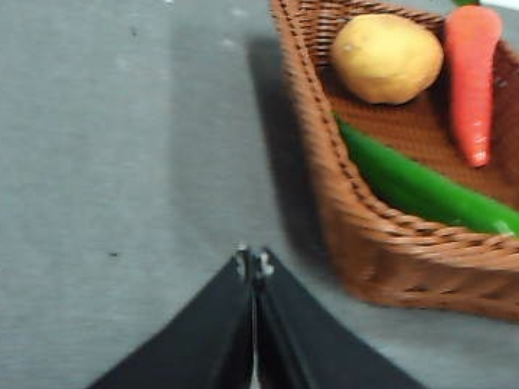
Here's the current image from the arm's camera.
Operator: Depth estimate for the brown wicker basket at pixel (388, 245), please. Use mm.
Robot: 261 millimeters from the camera.
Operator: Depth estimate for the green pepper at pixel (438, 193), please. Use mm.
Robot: 340 millimeters from the camera.
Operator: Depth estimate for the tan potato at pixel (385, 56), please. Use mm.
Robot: 437 millimeters from the camera.
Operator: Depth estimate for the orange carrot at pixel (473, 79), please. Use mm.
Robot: 460 millimeters from the camera.
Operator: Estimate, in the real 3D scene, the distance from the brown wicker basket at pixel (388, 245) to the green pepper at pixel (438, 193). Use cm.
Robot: Around 9.0 centimeters.
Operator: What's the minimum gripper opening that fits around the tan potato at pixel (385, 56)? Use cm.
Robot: Approximately 7.7 centimeters.
